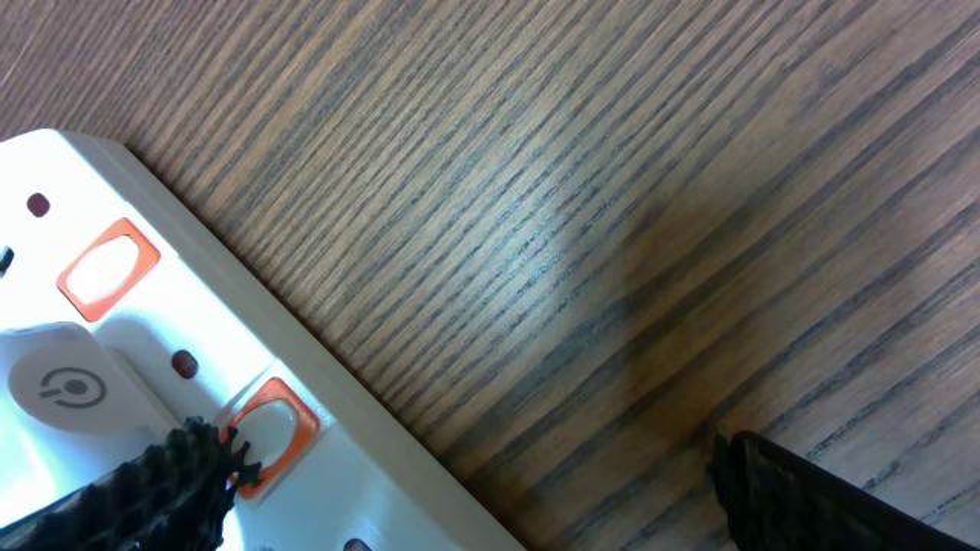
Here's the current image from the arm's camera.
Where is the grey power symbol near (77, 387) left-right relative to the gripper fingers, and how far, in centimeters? Left 7.1 centimeters.
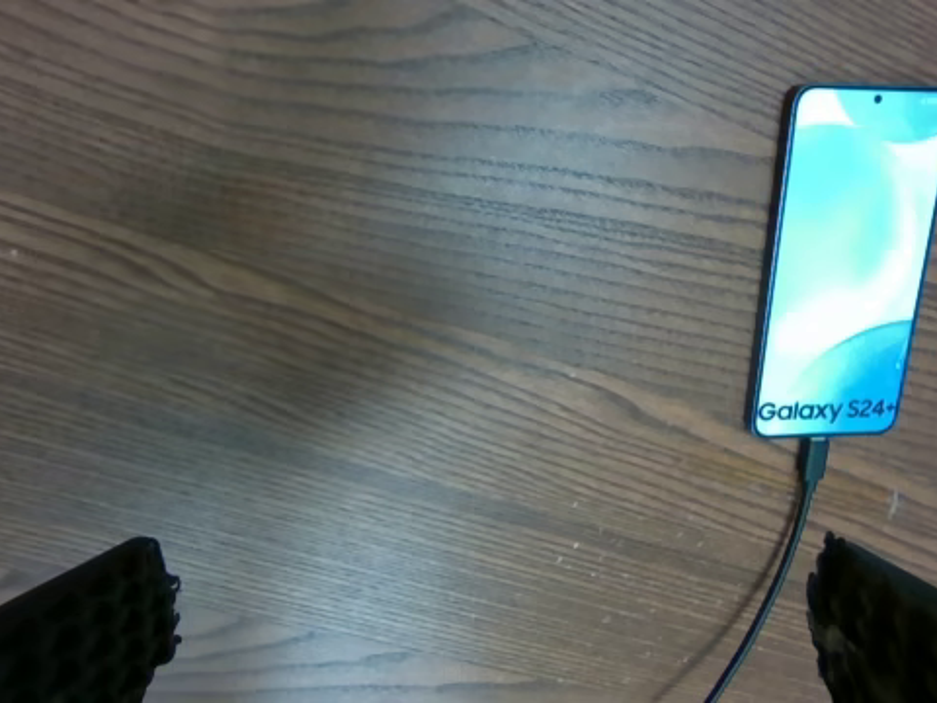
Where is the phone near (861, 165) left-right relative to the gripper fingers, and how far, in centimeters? Right 16.7 centimeters.
